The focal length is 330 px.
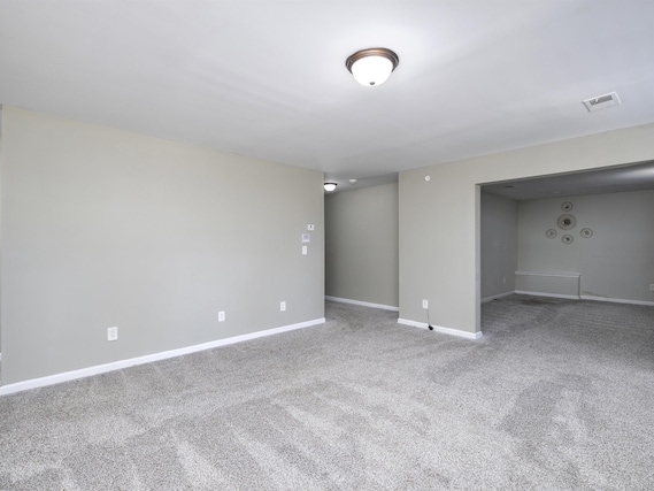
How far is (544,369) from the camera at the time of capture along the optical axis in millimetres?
3241

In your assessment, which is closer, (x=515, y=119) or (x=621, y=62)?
(x=621, y=62)

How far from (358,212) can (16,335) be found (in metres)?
5.25

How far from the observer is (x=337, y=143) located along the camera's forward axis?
377cm

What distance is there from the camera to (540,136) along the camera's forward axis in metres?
3.43

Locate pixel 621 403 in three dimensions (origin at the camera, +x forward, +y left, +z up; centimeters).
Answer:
(253, -231, -124)

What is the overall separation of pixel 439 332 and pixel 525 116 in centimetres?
292

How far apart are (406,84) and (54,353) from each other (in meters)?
3.76

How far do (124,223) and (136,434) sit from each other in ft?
6.77

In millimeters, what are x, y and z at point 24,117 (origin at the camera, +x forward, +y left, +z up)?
(2979, 2582, 1093)

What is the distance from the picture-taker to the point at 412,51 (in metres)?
1.94

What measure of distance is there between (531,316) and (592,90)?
13.8 ft

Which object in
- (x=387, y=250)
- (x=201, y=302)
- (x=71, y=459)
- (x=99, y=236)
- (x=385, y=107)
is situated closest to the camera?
(x=71, y=459)

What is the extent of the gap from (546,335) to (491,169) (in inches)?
93.7

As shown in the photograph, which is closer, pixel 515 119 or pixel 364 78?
pixel 364 78

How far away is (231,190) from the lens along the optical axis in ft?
14.0

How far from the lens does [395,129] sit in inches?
129

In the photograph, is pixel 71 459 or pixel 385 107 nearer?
pixel 71 459

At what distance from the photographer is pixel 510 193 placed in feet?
23.2

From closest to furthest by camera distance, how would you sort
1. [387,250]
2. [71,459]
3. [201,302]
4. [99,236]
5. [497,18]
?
[497,18] → [71,459] → [99,236] → [201,302] → [387,250]

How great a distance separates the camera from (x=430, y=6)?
159 centimetres

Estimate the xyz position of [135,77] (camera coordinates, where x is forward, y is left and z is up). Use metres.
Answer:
(2.35, 1.31, 1.15)

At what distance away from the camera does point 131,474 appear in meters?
1.86
